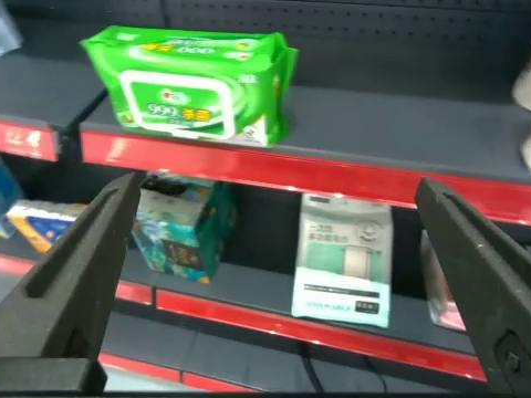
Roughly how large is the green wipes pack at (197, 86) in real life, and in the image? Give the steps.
Real span ≈ 17.8 cm
Edge pixels: (103, 82), (286, 90)
Apparent span = √((286 - 103)² + (90 - 82)²) = 183 px
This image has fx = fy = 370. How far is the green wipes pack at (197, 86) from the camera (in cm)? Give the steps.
Depth = focal length · real span / apparent span = 370 · 17.8 / 183 = 36.0 cm
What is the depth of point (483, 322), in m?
0.089
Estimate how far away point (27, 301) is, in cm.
7.7
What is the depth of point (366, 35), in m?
0.545
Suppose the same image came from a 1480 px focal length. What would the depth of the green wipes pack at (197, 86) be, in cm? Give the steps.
Depth = focal length · real span / apparent span = 1480 · 17.8 / 183 = 144.0 cm
